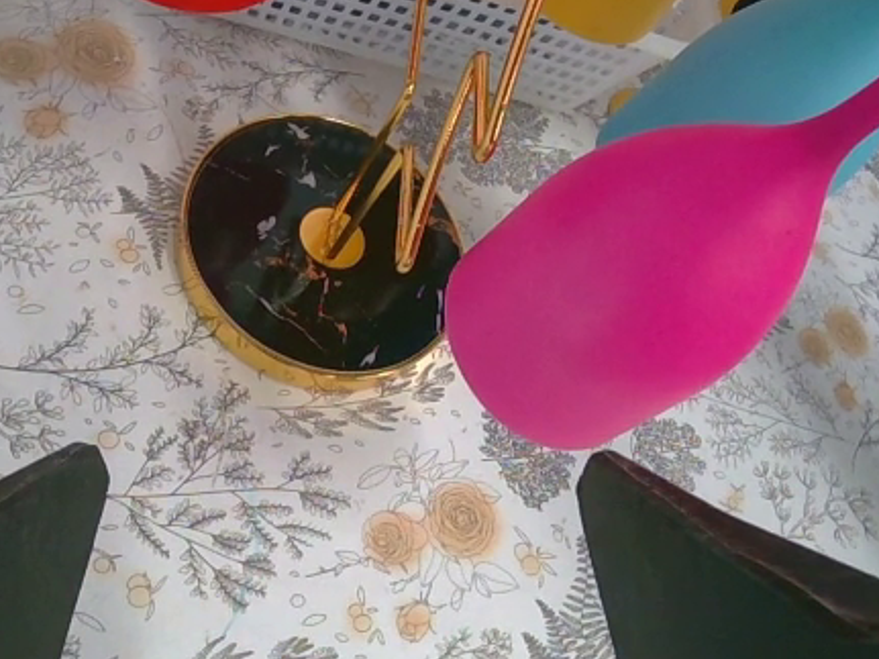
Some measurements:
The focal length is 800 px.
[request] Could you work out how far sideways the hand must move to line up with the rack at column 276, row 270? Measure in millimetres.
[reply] left: 33
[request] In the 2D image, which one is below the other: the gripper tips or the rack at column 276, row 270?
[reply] the gripper tips
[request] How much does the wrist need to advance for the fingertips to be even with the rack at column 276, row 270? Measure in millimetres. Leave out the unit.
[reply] 204
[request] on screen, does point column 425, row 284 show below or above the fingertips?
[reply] above
